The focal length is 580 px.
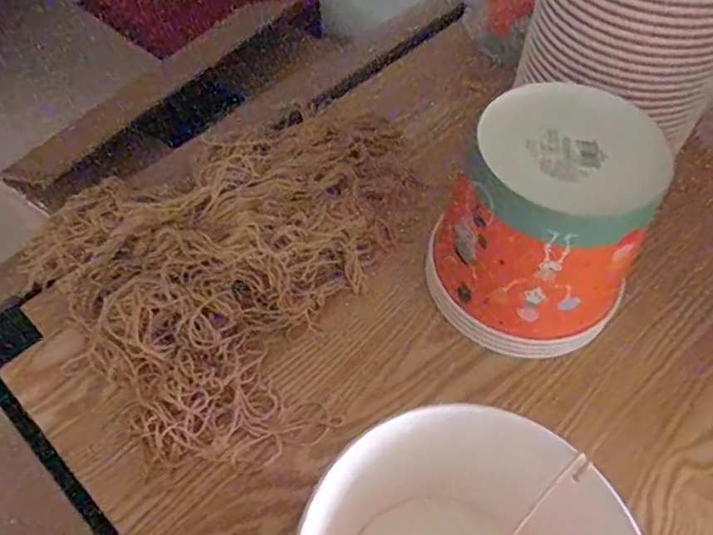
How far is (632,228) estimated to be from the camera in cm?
37.3

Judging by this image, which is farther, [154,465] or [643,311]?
[643,311]

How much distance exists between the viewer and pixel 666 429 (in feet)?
1.447

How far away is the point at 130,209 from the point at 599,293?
37.3cm

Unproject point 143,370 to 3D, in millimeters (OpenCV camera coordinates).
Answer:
(-163, 79, 446)

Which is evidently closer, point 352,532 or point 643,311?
point 352,532

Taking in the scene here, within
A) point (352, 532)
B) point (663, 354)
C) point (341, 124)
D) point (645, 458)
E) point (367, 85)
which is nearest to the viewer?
point (352, 532)

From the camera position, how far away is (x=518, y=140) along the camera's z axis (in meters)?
0.397

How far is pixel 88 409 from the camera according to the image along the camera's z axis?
17.32 inches

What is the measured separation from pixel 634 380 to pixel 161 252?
1.290 feet

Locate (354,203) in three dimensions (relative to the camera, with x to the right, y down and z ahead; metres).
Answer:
(-0.002, -0.058, 0.527)

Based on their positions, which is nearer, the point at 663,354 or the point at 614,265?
the point at 614,265

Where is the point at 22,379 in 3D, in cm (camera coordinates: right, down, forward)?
(-26.1, 8.8, 45.6)

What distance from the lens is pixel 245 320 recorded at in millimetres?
457

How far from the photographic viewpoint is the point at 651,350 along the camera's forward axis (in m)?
0.480

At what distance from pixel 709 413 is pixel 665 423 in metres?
0.038

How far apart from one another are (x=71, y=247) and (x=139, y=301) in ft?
0.326

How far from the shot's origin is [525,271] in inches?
15.86

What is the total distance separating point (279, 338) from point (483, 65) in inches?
16.97

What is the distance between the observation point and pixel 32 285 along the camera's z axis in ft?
1.618

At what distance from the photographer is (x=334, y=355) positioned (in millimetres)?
466

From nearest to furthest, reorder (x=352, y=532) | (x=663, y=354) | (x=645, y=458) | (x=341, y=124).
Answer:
(x=352, y=532)
(x=645, y=458)
(x=663, y=354)
(x=341, y=124)

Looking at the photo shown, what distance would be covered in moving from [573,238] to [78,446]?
14.90 inches
